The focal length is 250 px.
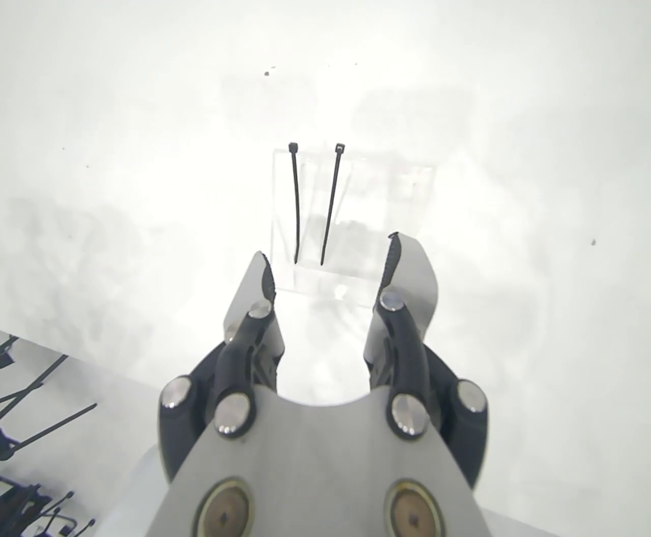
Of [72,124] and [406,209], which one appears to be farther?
[72,124]

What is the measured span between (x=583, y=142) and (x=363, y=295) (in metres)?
0.162

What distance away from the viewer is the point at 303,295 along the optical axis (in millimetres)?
205

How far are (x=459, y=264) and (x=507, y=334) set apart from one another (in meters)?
0.072

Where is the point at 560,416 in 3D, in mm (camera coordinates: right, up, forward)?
(193, -133, 189)

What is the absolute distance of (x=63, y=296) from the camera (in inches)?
11.28

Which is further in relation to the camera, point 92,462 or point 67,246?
point 92,462

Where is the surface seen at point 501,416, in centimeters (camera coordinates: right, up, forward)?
(15.3, -14.1, 20.0)

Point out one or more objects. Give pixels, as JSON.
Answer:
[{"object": "clear plastic stand", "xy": [406, 187]}]

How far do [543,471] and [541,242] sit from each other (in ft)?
0.728

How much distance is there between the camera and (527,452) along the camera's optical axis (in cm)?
20.6

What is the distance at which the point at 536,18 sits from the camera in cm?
11.7

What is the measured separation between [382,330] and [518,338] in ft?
0.571

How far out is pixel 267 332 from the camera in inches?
2.85

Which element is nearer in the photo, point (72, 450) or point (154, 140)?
point (154, 140)

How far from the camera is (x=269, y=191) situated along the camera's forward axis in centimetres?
18.1

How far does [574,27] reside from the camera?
11.5cm

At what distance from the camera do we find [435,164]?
150 mm
